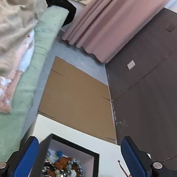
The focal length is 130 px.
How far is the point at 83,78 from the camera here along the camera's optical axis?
1344 millimetres

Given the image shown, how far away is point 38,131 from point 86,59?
1.476 meters

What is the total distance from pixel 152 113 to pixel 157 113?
0.156 ft

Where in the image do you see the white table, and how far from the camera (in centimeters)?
(55, 127), 28.3 centimeters

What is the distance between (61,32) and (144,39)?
37.97 inches

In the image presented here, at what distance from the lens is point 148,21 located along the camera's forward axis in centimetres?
140.6

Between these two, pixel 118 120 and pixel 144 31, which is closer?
pixel 118 120

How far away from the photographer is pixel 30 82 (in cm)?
32.7

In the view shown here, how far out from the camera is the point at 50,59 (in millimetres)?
1196

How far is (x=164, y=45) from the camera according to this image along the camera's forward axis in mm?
1098

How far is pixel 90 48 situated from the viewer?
1644 mm

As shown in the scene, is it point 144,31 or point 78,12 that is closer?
point 78,12

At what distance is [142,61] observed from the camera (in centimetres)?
127.2

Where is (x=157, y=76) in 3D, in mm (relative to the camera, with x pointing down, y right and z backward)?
(-108, 584, -1028)

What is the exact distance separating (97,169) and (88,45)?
1.565m

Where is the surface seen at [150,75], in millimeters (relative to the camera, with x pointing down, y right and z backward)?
(-129, 551, -1104)

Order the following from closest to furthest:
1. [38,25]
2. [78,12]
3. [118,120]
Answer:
[38,25] < [118,120] < [78,12]

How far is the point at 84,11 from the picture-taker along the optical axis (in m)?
1.279
